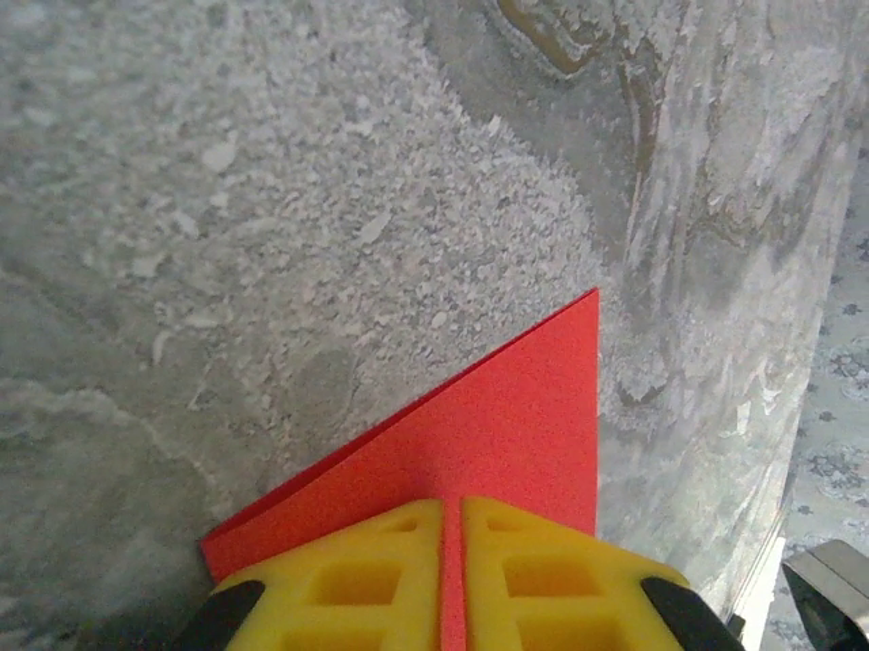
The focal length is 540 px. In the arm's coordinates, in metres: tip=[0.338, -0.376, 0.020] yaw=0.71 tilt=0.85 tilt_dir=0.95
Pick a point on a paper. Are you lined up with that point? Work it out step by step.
Paper: at (516, 407)
Where the gripper would land if it went straight down: (428, 515)
Gap right in the image ≈ 0.025 m
Gap up in the image ≈ 0.013 m
Image right, in the arm's axes = (cos(yaw), sin(yaw)) = (cos(0.71), sin(0.71)) = (0.758, 0.652)
Image up, in the arm's axes = (-sin(yaw), cos(yaw)) = (-0.652, 0.758)
Move = gap right × image right + gap up × image up = 0.025 × (0.758, 0.652) + 0.013 × (-0.652, 0.758) = (0.010, 0.026) m
Target = tip + move = (0.338, -0.376) + (0.010, 0.026) = (0.348, -0.350) m
Length of the move = √(0.010² + 0.026²) = 0.028 m
Lined up (within 0.02 m)? 0.028 ≥ 0.02, so no
